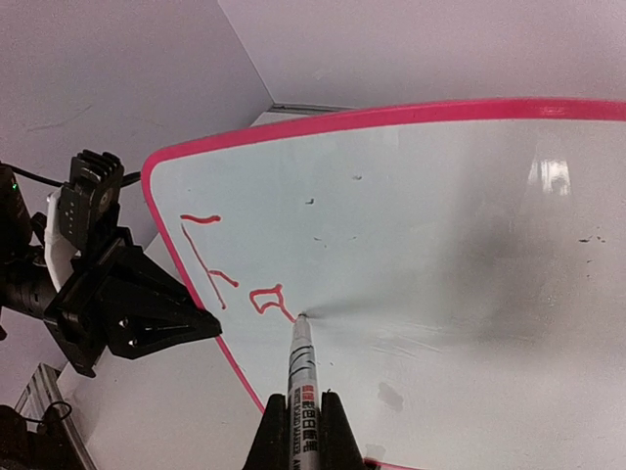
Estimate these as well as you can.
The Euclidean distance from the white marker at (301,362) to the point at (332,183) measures 6 centimeters.
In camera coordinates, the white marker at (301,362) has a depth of 11 centimeters.
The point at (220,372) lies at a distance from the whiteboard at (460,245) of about 35 centimeters.
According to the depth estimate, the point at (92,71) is 43 centimeters from the camera.
